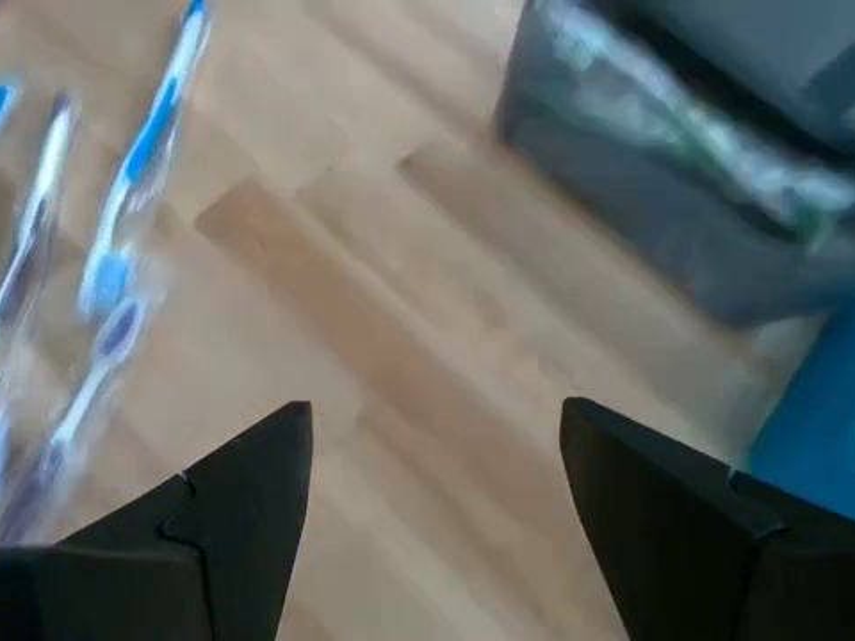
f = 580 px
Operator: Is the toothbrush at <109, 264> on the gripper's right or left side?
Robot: Left.
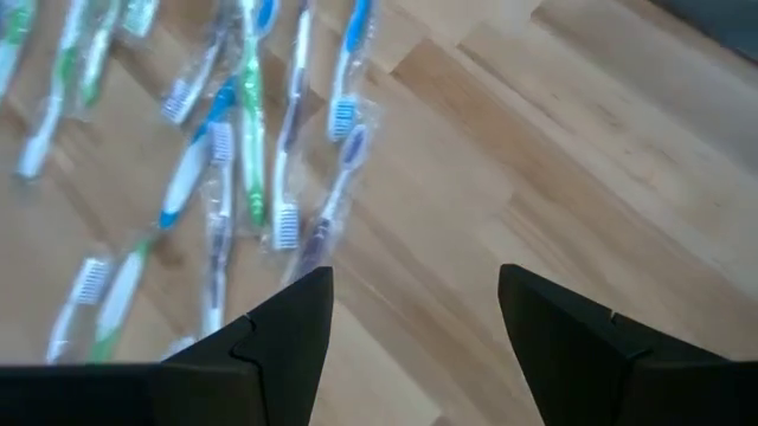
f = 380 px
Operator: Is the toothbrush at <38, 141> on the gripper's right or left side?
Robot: Left.
